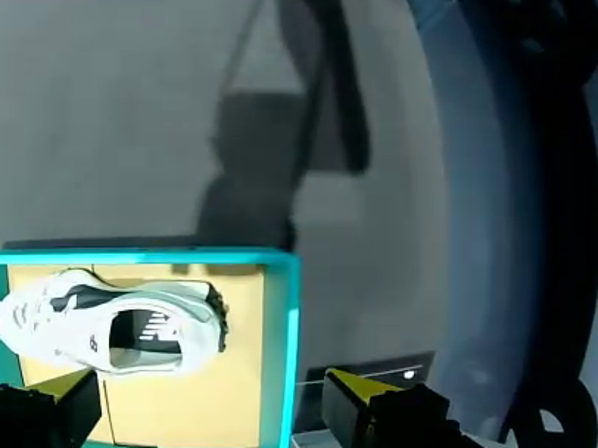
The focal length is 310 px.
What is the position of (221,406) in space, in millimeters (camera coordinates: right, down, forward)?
(-91, 235, 346)

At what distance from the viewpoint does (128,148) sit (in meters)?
0.333

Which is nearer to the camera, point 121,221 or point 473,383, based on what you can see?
point 121,221

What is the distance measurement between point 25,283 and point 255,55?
1.431 feet

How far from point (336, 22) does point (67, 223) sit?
1.572 ft

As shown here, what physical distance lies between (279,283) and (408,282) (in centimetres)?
23.0

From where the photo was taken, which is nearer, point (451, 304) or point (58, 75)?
point (58, 75)

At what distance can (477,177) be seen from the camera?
1.523 feet

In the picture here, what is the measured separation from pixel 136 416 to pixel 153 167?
33.2 cm

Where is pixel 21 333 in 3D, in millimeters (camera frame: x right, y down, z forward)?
(-297, 114, 222)

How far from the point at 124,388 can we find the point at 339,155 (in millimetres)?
415

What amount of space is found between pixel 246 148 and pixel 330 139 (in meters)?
0.110

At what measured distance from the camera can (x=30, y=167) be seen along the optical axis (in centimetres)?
29.6

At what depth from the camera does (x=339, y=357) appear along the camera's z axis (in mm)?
393

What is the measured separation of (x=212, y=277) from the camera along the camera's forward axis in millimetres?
349

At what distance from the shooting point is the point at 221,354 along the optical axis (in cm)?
34.9

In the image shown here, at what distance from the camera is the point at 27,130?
295 millimetres

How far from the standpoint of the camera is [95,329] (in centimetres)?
21.7

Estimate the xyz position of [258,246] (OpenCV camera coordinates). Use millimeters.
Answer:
(-48, 27, 368)

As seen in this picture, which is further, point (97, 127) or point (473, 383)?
point (473, 383)

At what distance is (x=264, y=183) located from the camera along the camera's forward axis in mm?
373
